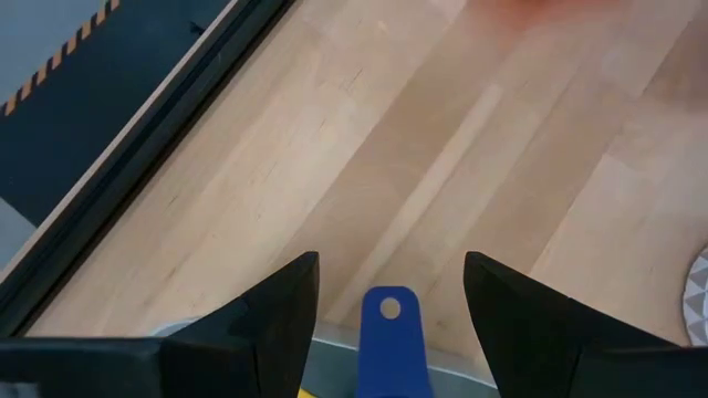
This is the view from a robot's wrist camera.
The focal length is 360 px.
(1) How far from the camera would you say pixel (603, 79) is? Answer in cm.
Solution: Its depth is about 25.6cm.
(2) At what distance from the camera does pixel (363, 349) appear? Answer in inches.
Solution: Approximately 6.8in.
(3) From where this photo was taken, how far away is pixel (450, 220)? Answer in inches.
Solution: Roughly 9.4in from the viewpoint.
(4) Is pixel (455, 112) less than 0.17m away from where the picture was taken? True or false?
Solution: False.
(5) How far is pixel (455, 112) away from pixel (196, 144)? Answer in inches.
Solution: I'd say 7.0in.
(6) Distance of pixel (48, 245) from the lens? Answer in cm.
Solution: Around 21.4cm.
